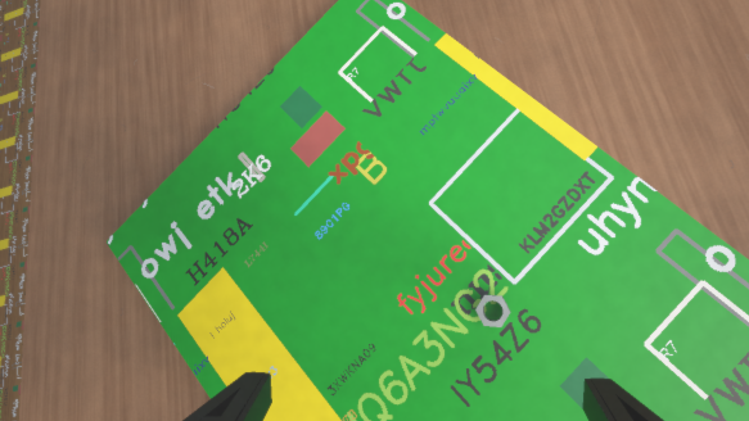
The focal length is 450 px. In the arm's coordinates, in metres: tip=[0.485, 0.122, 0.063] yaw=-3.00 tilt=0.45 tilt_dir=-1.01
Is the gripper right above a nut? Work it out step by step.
Nut: at (483, 316)
Spot straight below the gripper: (450, 363)
Error right in the image: about 0.011 m
Error up in the image: about 0.016 m
Image right, in the arm's axes = (cos(yaw), sin(yaw)) = (cos(-3.00), sin(-3.00)) = (-0.990, -0.141)
Image up, in the arm's axes = (-sin(yaw), cos(yaw)) = (0.141, -0.990)
Move = error right * image right + error up * image up = 0.011 * (-0.990, -0.141) + 0.016 * (0.141, -0.990) = (-0.009, -0.017) m
Target = tip + move = (0.485, 0.122) + (-0.009, -0.017) = (0.476, 0.105) m
Length of the move = sqrt((-0.009)^2 + (-0.017)^2) = 0.019 m
Lined up (within 0.02 m)? 0.019 < 0.02, so yes
